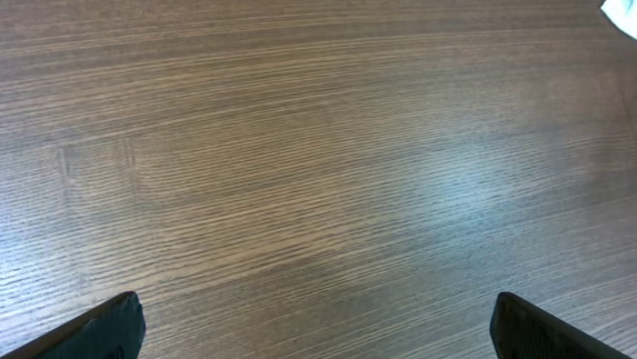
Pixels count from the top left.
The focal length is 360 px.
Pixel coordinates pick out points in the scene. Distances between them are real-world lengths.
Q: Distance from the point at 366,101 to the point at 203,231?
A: Looks like 15.0 centimetres.
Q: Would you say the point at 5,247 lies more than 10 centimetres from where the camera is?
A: yes
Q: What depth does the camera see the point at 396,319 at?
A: 24.6 centimetres.
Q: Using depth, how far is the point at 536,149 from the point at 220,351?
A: ~29.5 centimetres
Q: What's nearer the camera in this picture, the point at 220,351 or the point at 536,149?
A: The point at 220,351 is the nearer one.
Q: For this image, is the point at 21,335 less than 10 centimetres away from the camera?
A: no
